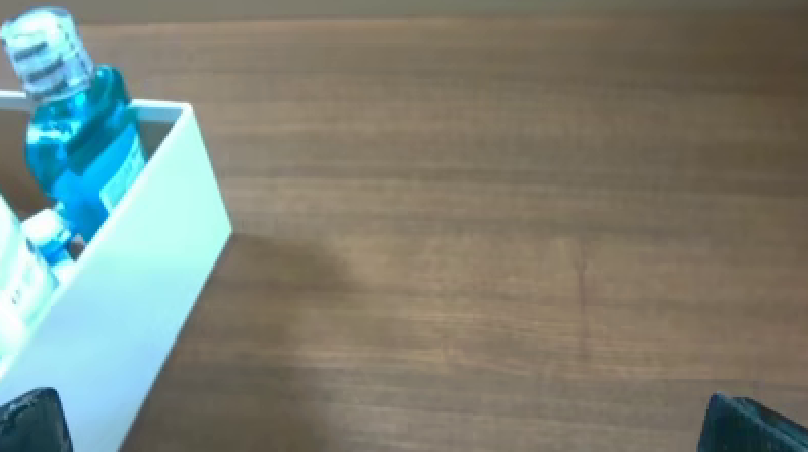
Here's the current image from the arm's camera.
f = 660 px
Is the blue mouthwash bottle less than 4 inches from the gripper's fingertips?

No.

